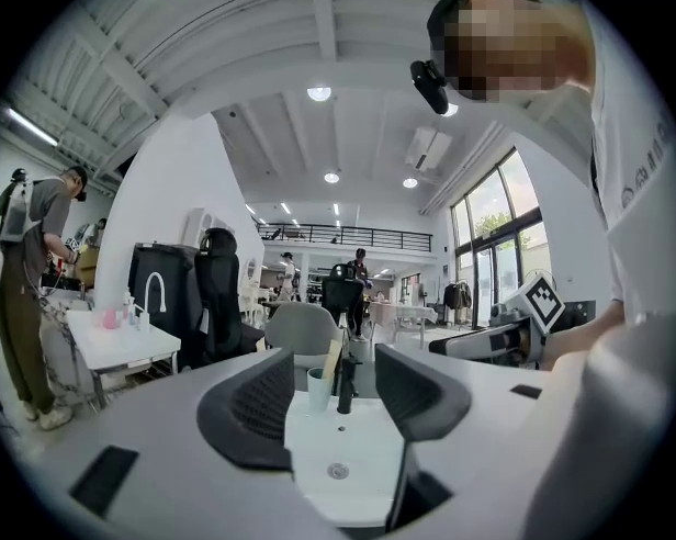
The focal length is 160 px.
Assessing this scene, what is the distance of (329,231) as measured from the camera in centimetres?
621.3

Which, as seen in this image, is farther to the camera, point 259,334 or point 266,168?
point 266,168

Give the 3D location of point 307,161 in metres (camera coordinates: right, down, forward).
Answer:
(-1.096, -4.016, 5.440)

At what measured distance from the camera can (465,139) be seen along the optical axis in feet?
10.567

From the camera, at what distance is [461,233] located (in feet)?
15.347

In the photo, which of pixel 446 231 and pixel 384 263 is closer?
pixel 446 231

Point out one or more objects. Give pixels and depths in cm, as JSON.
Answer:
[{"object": "black faucet", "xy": [344, 386], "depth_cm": 42.5}]

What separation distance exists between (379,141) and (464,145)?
98.95 inches

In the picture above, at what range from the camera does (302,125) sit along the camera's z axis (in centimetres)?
408.5

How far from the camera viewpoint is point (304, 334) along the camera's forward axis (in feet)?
2.460

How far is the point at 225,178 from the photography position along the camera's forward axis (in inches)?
99.71

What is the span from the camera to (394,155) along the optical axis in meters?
4.679

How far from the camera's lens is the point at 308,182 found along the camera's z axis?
590.6cm

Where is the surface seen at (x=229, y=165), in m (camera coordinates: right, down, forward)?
(-2.118, -2.072, 2.576)

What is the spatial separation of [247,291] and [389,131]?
19.025 ft

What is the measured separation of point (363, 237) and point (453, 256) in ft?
10.372

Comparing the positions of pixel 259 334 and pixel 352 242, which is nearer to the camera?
pixel 259 334

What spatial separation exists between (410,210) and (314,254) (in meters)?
4.046
